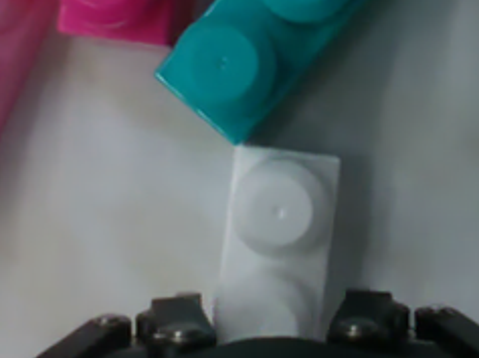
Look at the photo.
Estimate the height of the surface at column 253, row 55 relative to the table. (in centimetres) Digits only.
5.8
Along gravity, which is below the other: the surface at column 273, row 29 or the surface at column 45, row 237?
surface at column 45, row 237
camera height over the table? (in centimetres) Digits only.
28.7
